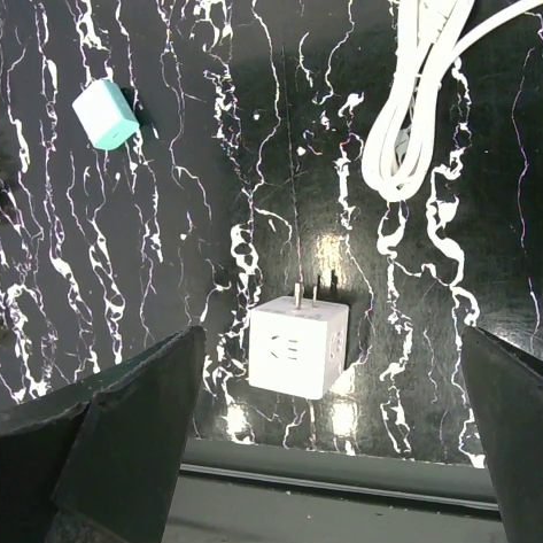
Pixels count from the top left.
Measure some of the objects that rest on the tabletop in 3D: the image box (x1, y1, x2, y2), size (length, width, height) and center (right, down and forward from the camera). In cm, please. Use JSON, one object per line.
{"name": "white power adapter", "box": [249, 284, 349, 400], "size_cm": [6.8, 6.1, 5.9], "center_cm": [2.6, 5.1, 34.7]}
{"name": "teal and white cube", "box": [72, 79, 139, 150], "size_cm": [4.8, 4.4, 2.8], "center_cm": [-14.0, -13.8, 42.3]}

